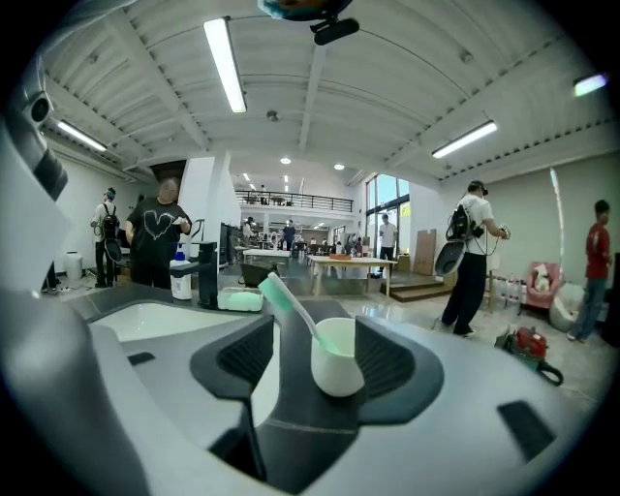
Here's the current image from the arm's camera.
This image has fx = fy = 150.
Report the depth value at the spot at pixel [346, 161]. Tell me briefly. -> Around 230 centimetres.
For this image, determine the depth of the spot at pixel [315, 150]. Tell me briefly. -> Looks like 221 centimetres.
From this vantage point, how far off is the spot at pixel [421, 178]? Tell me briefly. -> I'd say 248 centimetres.
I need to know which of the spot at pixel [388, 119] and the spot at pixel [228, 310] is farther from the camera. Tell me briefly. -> The spot at pixel [388, 119] lies farther out.
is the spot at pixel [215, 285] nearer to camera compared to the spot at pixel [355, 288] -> yes
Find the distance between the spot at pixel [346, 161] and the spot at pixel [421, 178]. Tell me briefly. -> It comes to 174 centimetres.
